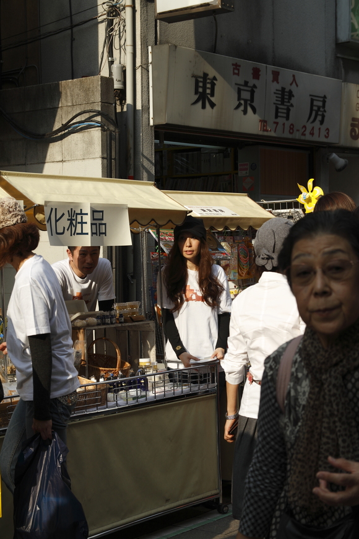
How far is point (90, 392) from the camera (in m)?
4.05
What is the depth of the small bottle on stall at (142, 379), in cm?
439.8
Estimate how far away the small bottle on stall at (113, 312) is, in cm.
490.6
